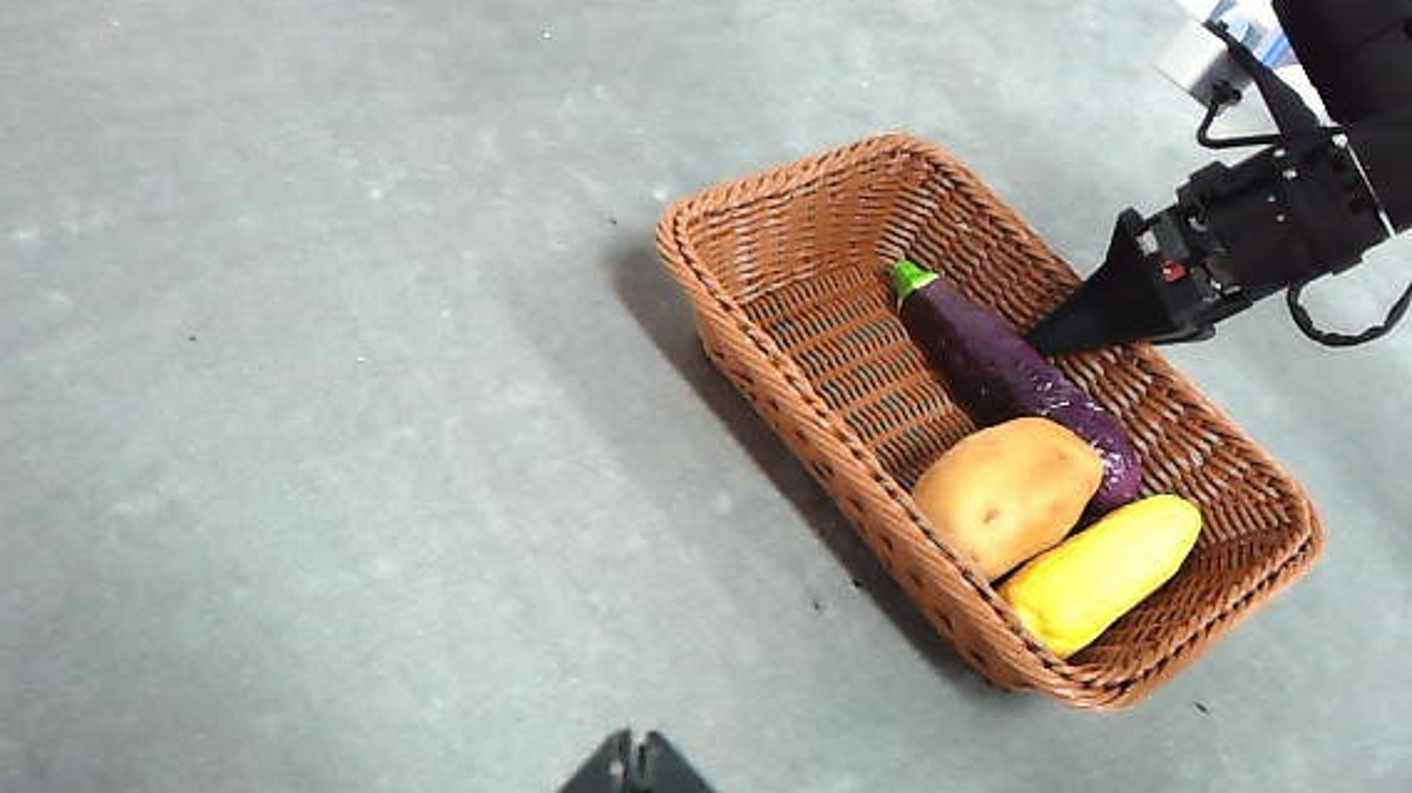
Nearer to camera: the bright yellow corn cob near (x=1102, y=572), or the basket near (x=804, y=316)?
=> bright yellow corn cob
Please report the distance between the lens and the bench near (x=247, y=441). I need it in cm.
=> 47.2
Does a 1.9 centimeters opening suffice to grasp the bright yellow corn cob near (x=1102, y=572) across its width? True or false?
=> False.
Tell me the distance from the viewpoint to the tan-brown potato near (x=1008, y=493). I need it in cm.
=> 47.1
